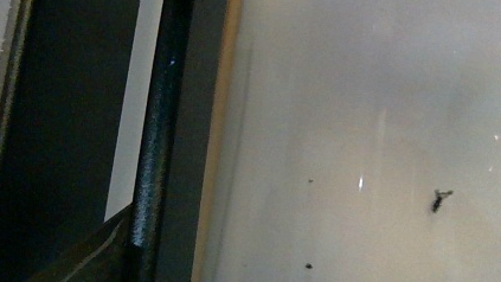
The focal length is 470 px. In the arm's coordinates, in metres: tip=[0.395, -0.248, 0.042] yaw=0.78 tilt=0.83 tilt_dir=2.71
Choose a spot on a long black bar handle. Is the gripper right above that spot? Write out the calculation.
Long black bar handle: at (177, 59)
Spot straight below the gripper: (435, 223)
Error right in the image ≈ -0.025 m
Error up in the image ≈ 0.026 m
Image right, in the arm's axes = (cos(yaw), sin(yaw)) = (cos(0.78), sin(0.78)) = (0.711, 0.703)
Image up, in the arm's axes = (-sin(yaw), cos(yaw)) = (-0.703, 0.711)
Move = error right * image right + error up * image up = -0.025 * (0.711, 0.703) + 0.026 * (-0.703, 0.711) = (-0.036, 0.001) m
Target = tip + move = (0.395, -0.248) + (-0.036, 0.001) = (0.359, -0.247) m
Length of the move = sqrt((-0.036)^2 + 0.001^2) = 0.036 m
Lined up (within 0.02 m)? 0.036 >= 0.02, so no
